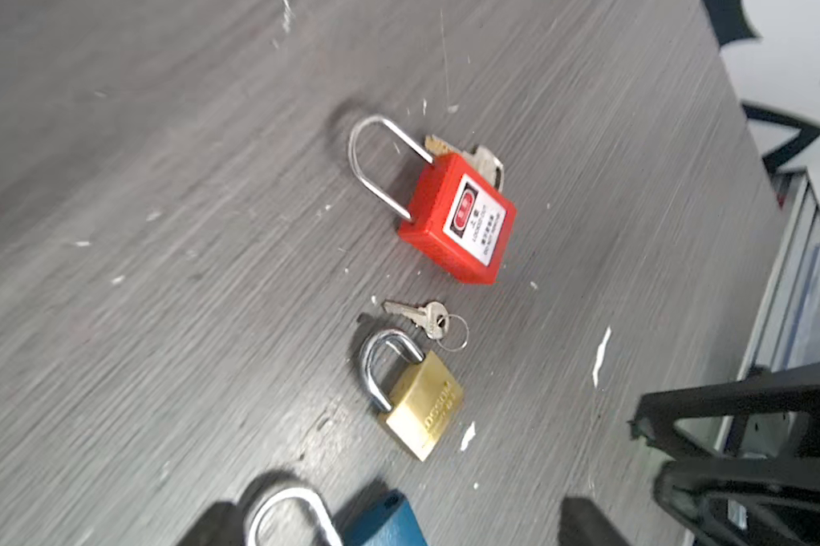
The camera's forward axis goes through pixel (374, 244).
what's the x/y/z offset of the brass padlock from the fingertips in cm? camera axes: x right, y down, z forward
(1.2, 1.8, 13.2)

Express the silver key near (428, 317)'s location in a fingertip-centered frame whose axes match the camera (x right, y down, z forward). Units: cm.
(1.5, -1.4, 14.6)

